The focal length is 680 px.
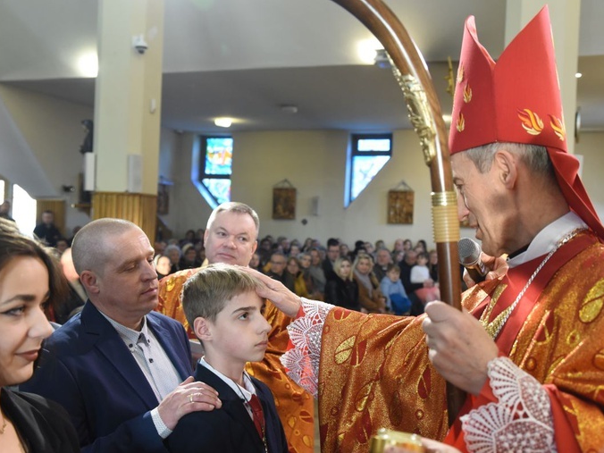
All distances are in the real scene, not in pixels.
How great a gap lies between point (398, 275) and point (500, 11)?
12.4 feet

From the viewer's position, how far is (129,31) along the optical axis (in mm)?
8128

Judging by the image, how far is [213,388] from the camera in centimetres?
204

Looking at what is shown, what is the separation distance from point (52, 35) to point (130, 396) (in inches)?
408

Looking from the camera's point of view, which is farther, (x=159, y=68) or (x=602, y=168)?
(x=602, y=168)

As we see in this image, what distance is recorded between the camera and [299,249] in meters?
13.9

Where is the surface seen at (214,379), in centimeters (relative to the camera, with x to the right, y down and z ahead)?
(-26, 46, 207)

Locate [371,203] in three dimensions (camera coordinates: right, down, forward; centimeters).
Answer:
(173, -58, 1714)

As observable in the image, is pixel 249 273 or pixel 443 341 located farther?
pixel 249 273

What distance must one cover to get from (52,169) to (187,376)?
494 inches

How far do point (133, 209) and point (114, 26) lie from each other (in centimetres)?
221

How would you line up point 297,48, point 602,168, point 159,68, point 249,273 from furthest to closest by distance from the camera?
point 602,168 > point 297,48 > point 159,68 > point 249,273

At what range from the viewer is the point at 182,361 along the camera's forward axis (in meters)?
2.51

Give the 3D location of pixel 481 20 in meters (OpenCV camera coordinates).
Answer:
(2.31, -2.66, 8.84)

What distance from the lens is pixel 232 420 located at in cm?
199

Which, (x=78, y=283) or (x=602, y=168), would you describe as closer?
(x=78, y=283)

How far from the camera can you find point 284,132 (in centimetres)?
1778

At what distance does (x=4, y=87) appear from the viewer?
12587mm

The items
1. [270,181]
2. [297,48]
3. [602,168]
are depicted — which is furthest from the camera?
[270,181]

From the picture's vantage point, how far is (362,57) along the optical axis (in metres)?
10.1

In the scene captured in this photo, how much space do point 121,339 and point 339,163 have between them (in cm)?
1524

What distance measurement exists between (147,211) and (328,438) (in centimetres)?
659

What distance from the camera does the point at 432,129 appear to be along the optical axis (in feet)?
4.93
